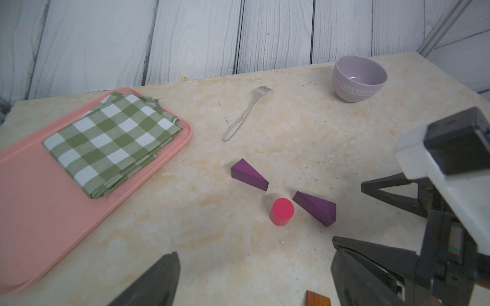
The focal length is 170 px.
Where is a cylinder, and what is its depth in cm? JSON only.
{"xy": [281, 212], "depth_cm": 23.3}
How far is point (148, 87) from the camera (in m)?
0.399
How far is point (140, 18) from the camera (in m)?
0.345
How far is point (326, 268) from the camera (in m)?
0.226
